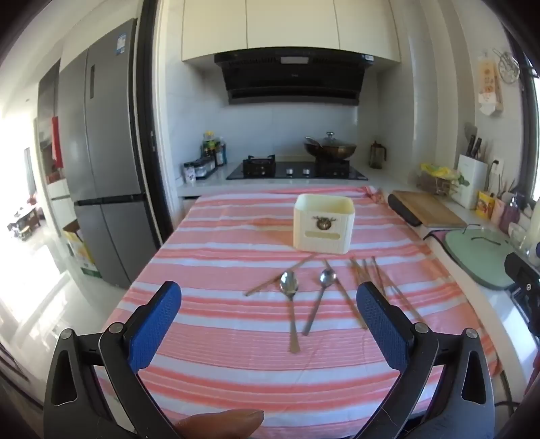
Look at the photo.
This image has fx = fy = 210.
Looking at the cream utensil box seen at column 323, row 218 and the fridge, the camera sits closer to the cream utensil box.
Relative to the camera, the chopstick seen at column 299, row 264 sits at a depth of 20 inches.
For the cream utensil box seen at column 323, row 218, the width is 6 inches.
